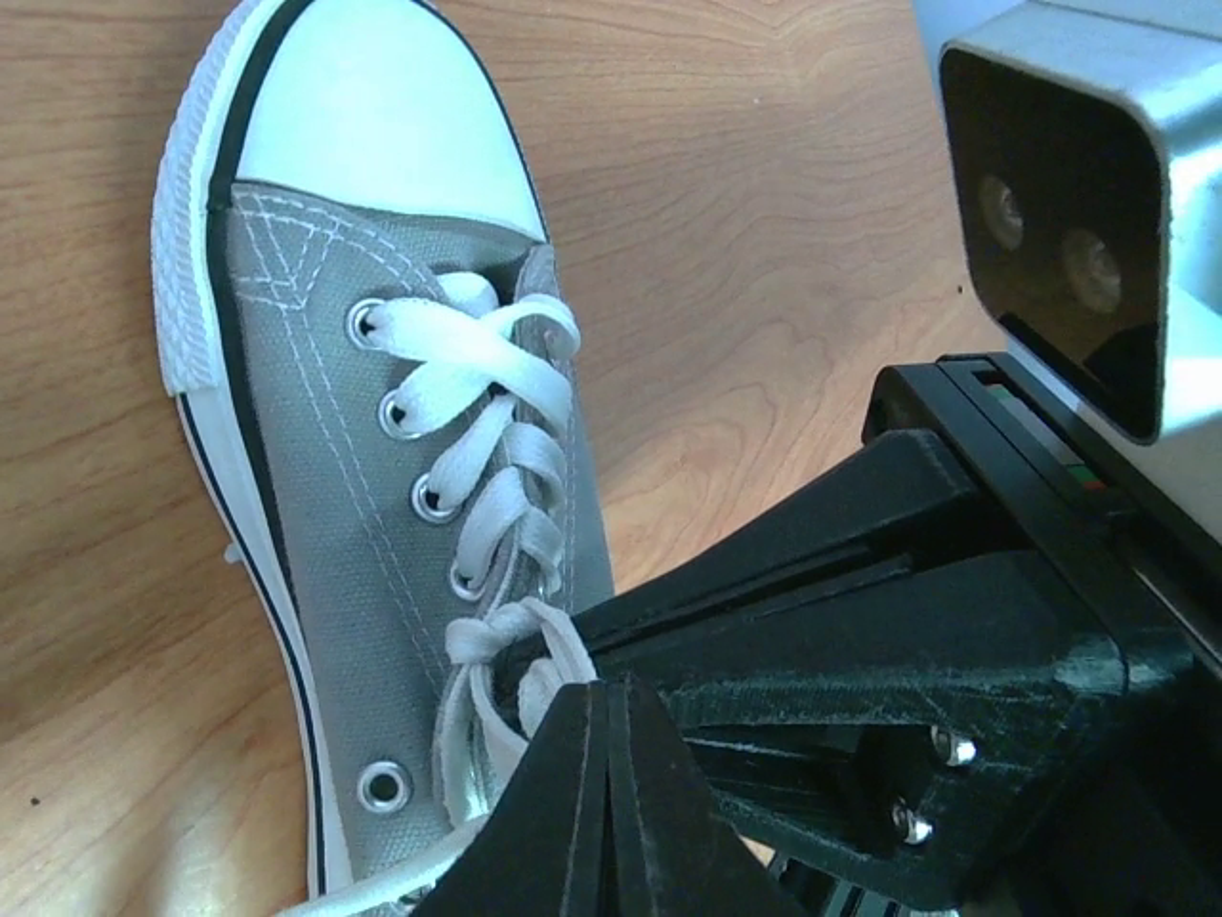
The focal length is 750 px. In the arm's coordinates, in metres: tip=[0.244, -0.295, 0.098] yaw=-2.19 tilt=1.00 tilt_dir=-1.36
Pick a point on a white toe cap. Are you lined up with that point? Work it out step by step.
White toe cap: pixel (379, 115)
Spot straight below the gripper: (426, 710)
Gap right in the image ≈ -0.017 m
Gap up in the image ≈ 0.105 m
Image right, in the arm's axes = (cos(yaw), sin(yaw)) = (cos(-2.19), sin(-2.19)) = (-0.580, -0.814)
Image up, in the arm's axes = (-sin(yaw), cos(yaw)) = (0.814, -0.580)
Move = gap right * image right + gap up * image up = -0.017 * (-0.580, -0.814) + 0.105 * (0.814, -0.580) = (0.095, -0.047) m
Goal = tip + move = (0.244, -0.295) + (0.095, -0.047) = (0.339, -0.342) m
Length of the move = sqrt(0.095^2 + (-0.047)^2) = 0.106 m
Lined up (within 0.02 m)? 0.106 >= 0.02, so no
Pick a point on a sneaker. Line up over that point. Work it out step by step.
Sneaker: pixel (367, 333)
Spot straight below the gripper: (426, 710)
Gap right in the image ≈ -0.016 m
Gap up in the image ≈ 0.062 m
Image right, in the arm's axes = (cos(yaw), sin(yaw)) = (cos(-2.19), sin(-2.19)) = (-0.580, -0.814)
Image up, in the arm's axes = (-sin(yaw), cos(yaw)) = (0.814, -0.580)
Move = gap right * image right + gap up * image up = -0.016 * (-0.580, -0.814) + 0.062 * (0.814, -0.580) = (0.060, -0.023) m
Goal = tip + move = (0.244, -0.295) + (0.060, -0.023) = (0.304, -0.318) m
Length of the move = sqrt(0.060^2 + (-0.023)^2) = 0.064 m
Lined up to begin with (within 0.02 m)? 0.064 >= 0.02, so no
